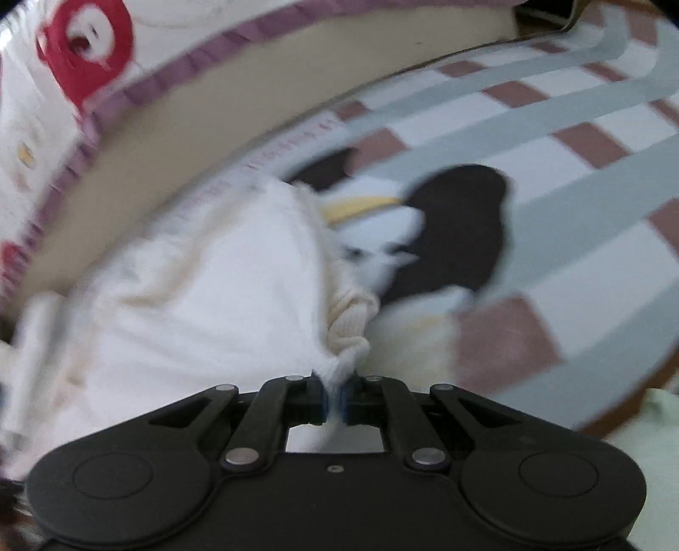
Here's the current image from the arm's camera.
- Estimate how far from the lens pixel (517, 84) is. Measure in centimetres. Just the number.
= 30.0
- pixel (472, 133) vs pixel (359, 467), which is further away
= pixel (472, 133)
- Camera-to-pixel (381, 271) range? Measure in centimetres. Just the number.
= 24.0
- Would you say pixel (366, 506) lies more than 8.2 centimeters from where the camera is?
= No
